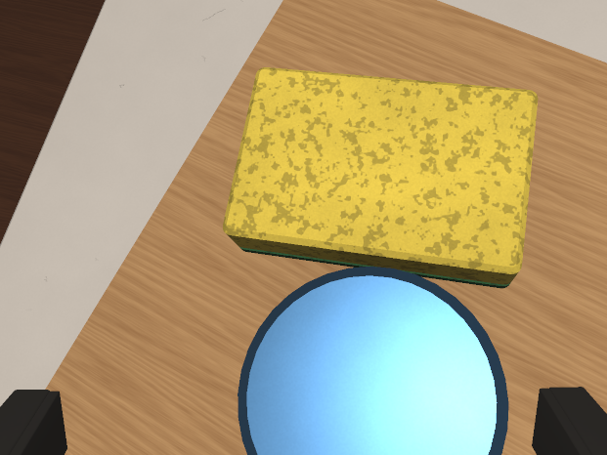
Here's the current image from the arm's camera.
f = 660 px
the camera and the sponge at pixel (385, 174) less than 400 mm apart?
Answer:
yes
In terms of depth, which comes first from the camera: the spot at (414, 293) or the spot at (131, 238)?
Answer:
the spot at (414, 293)
Is the camera more than 100 mm away from the spot at (97, 280)?
Answer:
yes
What's the camera's distance to the can at pixel (372, 387) (millimeters)?
Answer:
204 mm
distance camera the spot at (65, 214)
I need it in millimeters.
Answer:
278 mm
